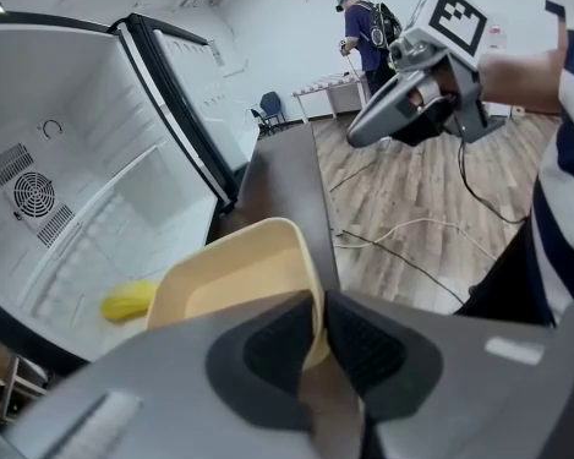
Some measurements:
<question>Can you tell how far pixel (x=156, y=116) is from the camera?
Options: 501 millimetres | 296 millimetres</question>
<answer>296 millimetres</answer>
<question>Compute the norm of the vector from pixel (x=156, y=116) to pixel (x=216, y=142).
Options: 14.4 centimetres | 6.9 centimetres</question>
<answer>14.4 centimetres</answer>
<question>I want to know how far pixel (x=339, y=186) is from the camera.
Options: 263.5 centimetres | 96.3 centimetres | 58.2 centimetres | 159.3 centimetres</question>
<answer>159.3 centimetres</answer>
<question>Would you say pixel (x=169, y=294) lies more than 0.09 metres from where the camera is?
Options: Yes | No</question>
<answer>Yes</answer>
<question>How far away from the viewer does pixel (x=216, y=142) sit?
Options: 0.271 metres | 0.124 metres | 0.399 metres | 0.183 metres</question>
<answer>0.399 metres</answer>
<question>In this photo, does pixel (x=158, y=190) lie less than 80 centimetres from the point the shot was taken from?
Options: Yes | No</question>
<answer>Yes</answer>
